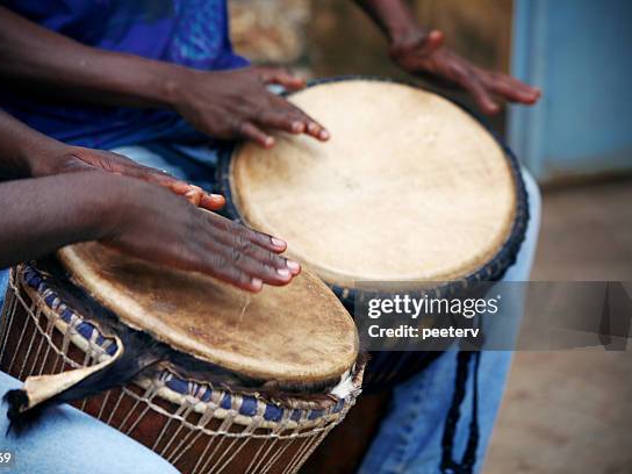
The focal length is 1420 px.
Q1. Camera-to-djembe drum at (382, 200) range? Tell me briefly.
A1. 1.55m or so.

Q2. Give me the range from the camera to the goat skin drum head at (223, 315). Answer in a sentence.
A2. I'd estimate 1.26m.

Q3. I'm wondering how far the point at (74, 200) is from the djembe drum at (382, 200). Answer in a sentence.
A3. It comes to 0.48m.

Q4. How much distance separates the camera from the point at (171, 124)? Tell me briefly.
A4. 1.66m.

Q5. The point at (74, 200) vs the point at (565, 401): is the first one nearer the camera?
A5. yes

Q6. Need depth of the point at (109, 279) from the camera. Tell me briefly.
A6. About 1.22m from the camera.

Q7. I'm wondering how far the goat skin drum head at (223, 315) is from the point at (171, 124). Tell me briefly.
A7. About 0.45m, straight-line.

